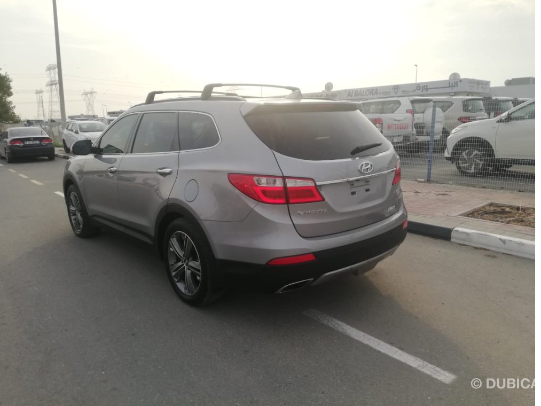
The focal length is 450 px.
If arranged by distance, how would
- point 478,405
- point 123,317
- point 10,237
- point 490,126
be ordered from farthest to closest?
point 490,126, point 10,237, point 123,317, point 478,405

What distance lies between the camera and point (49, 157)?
19.4 m

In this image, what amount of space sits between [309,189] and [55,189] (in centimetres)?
903

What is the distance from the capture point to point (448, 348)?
3095 millimetres

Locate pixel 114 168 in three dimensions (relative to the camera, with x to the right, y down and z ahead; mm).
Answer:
(-1595, -351, 4609)

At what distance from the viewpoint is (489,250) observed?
5.12m

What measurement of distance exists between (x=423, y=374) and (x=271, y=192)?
1.48m

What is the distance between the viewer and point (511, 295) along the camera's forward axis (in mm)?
3946

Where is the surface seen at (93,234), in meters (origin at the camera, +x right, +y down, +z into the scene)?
(-2.31, 0.41, 5.90)

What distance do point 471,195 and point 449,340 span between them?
5.36m

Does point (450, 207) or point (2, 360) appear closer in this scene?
point (2, 360)

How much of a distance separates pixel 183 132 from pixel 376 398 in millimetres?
2539

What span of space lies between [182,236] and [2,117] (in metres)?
83.6

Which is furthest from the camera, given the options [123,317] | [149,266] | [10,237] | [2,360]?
[10,237]

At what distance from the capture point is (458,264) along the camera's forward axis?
15.5 ft

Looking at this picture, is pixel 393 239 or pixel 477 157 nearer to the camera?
pixel 393 239

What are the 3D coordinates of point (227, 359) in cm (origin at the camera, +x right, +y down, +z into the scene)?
(-29, 103, 300)

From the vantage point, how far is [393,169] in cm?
376

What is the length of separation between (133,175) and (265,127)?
1603 millimetres

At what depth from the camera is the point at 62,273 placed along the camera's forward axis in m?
4.65

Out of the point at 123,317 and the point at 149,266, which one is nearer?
the point at 123,317

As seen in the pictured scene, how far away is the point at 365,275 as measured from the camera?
4.39 metres

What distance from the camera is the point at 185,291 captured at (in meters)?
3.82
